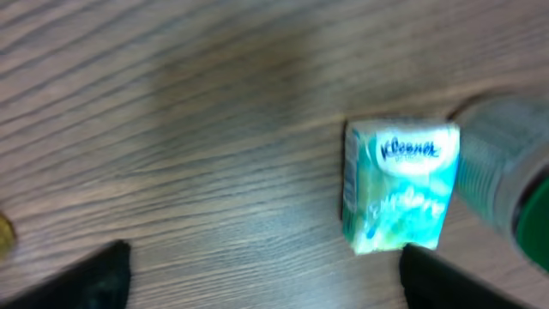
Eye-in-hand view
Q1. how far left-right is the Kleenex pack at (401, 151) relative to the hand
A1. For the Kleenex pack at (401, 151): 6.3 centimetres right.

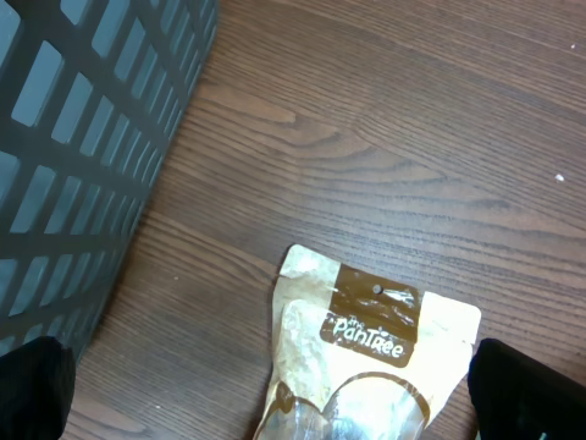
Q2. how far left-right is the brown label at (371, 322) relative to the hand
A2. For the brown label at (371, 322): 8.7 centimetres right.

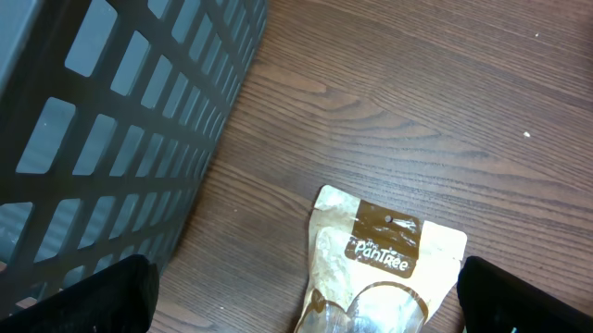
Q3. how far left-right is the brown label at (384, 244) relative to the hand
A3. For the brown label at (384, 244): 8.7 centimetres right.

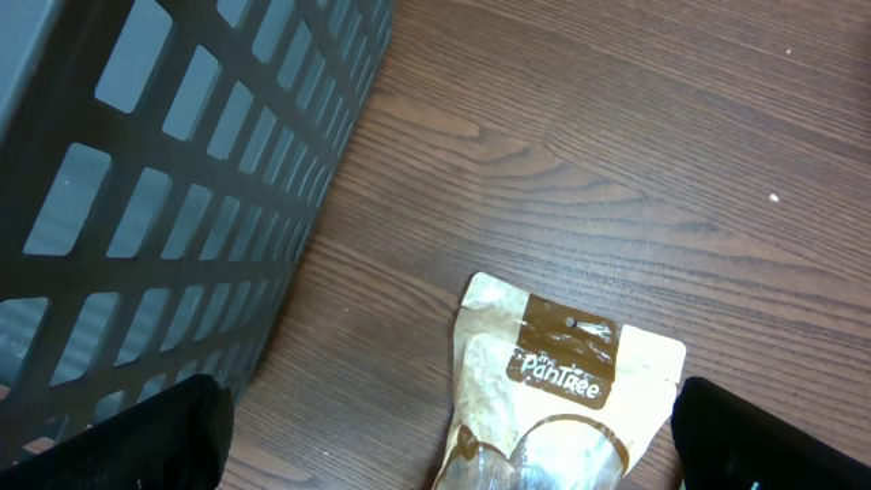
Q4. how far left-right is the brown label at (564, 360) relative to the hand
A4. For the brown label at (564, 360): 8.7 centimetres right.

